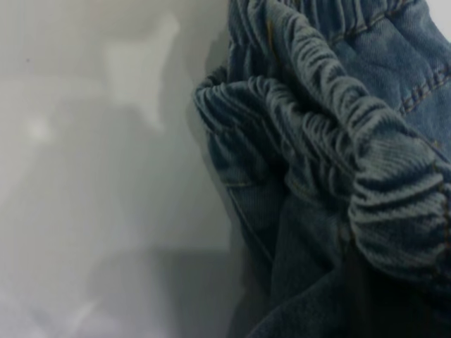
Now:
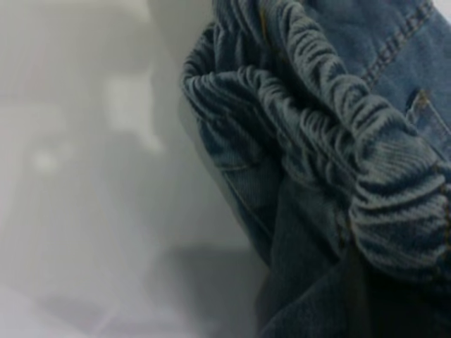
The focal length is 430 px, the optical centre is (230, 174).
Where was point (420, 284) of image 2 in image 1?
on the gripper
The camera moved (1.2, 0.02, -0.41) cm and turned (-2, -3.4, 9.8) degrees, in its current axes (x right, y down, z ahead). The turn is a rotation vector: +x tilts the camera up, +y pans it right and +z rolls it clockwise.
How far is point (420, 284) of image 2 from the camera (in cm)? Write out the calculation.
Same point in image 1: it moves with the camera, so can't triangulate
Depth by eye ≈ 10.1 cm
